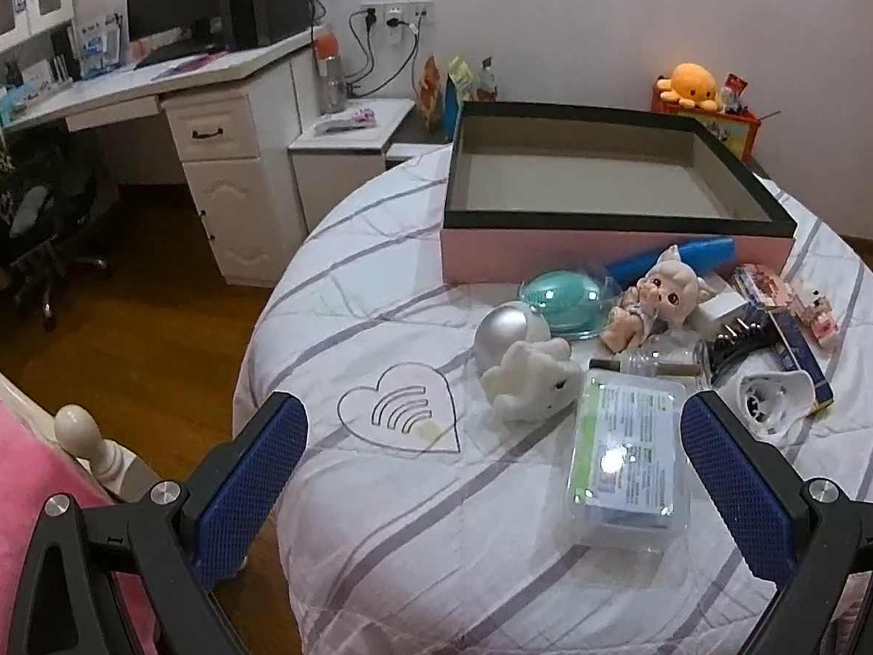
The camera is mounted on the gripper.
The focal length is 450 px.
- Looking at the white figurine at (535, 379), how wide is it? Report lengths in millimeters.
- about 47 mm
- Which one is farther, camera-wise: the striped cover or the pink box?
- the pink box
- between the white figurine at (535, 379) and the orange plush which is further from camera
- the orange plush
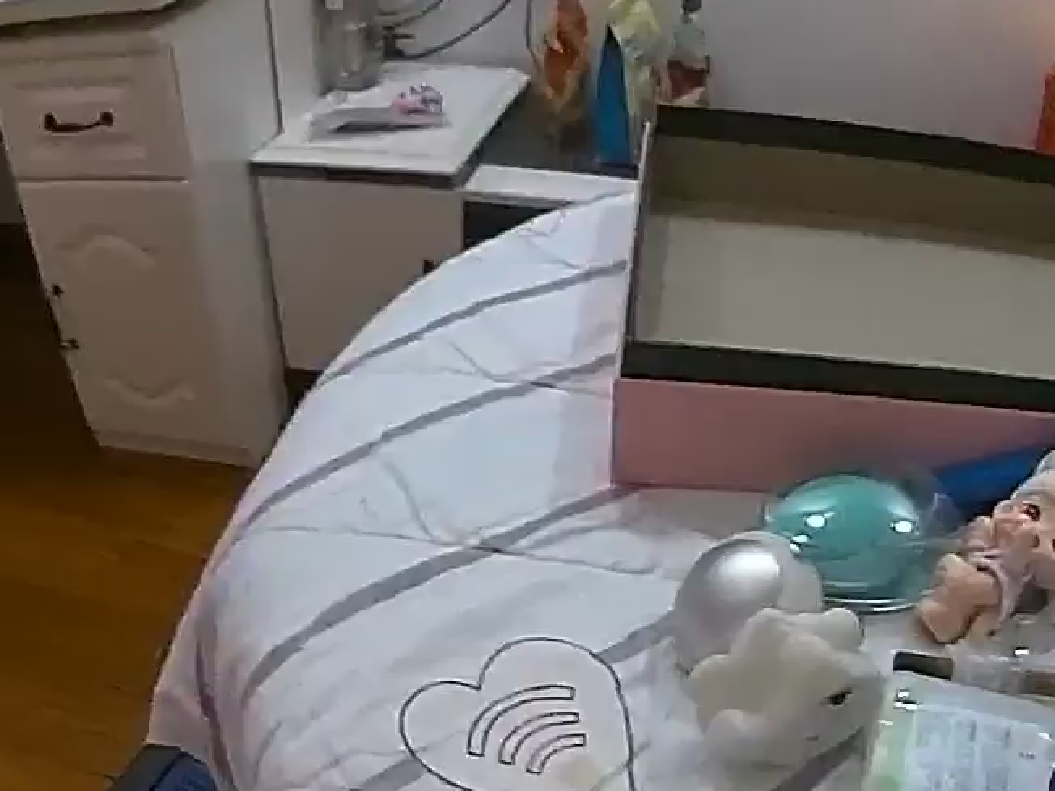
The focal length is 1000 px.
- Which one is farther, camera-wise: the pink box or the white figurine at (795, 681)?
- the pink box
